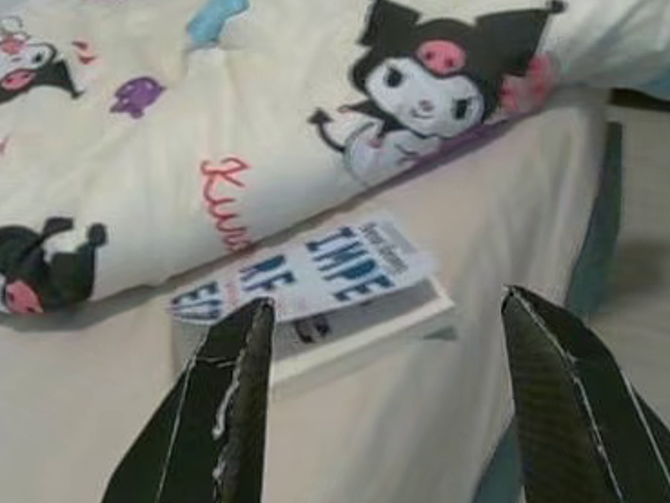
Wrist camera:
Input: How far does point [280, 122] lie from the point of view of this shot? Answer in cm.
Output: 63.7
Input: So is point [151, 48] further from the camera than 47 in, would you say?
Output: no
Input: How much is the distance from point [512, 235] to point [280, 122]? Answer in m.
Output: 0.219
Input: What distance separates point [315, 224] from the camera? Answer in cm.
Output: 65.4
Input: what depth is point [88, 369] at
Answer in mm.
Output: 589
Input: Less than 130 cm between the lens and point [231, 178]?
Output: yes
